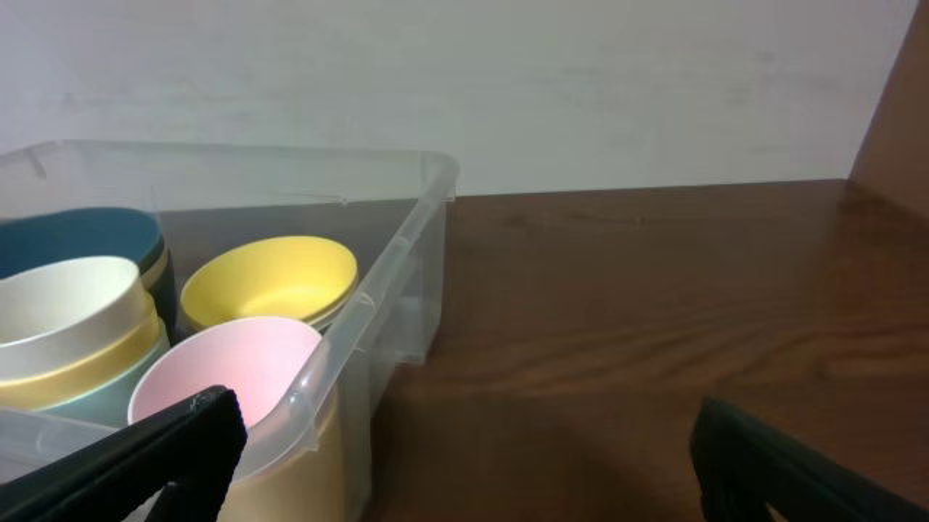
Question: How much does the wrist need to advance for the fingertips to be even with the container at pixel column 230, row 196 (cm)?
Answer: That'd be 31.9 cm.

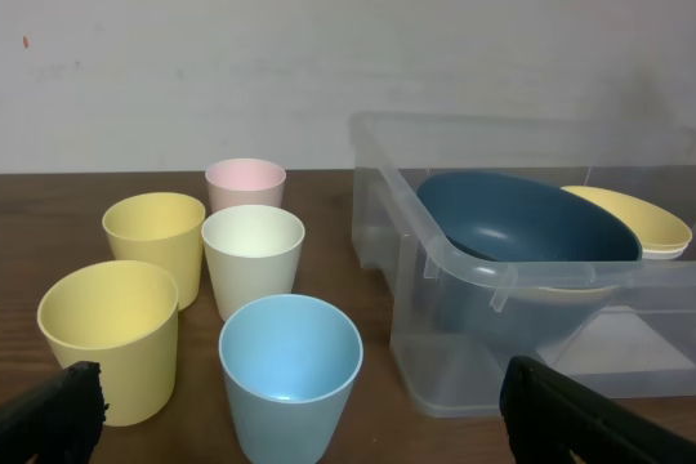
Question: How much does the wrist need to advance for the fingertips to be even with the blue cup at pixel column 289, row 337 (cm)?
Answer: That'd be 13.9 cm.

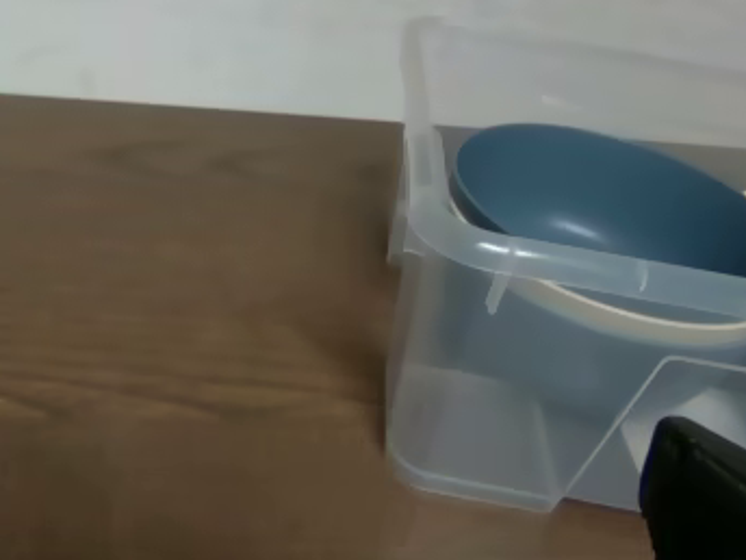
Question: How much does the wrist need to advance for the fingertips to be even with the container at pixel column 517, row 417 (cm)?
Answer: That'd be 13.9 cm.

